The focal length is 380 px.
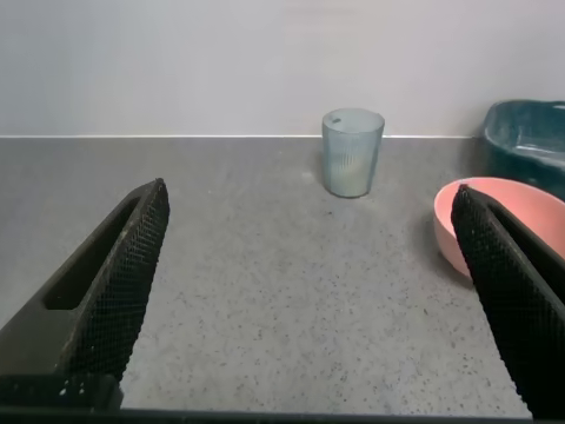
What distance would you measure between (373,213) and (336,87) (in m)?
0.26

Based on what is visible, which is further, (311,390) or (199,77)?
(199,77)

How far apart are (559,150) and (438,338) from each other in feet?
1.45

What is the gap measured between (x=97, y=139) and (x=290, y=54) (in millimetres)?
417

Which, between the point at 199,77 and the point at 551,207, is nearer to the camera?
the point at 551,207

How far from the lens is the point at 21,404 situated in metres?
0.06

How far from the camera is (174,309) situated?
16.07 inches

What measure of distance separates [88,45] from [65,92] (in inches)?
4.42

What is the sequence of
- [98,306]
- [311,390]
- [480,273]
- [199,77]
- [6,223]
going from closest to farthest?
[98,306], [480,273], [311,390], [6,223], [199,77]

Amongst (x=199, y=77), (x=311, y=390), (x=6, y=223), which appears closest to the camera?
(x=311, y=390)

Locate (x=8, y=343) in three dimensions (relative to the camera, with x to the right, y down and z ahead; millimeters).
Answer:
(-48, 23, 66)

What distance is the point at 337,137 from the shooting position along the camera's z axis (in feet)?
1.66

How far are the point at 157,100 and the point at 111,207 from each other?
9.86 inches

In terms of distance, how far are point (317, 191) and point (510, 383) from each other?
1.111 feet

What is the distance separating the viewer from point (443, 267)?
445 millimetres

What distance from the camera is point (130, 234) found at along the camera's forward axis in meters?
0.09

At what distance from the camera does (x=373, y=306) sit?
40.4 cm

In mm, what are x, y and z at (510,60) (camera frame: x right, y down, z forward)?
(371, -247, 619)

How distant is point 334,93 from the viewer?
2.215 feet

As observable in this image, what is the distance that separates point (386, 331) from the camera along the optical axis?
0.38 metres

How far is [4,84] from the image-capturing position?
2.338 ft

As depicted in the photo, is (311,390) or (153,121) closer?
(311,390)

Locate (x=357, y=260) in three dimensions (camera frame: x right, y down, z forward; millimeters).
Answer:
(90, 59, 459)
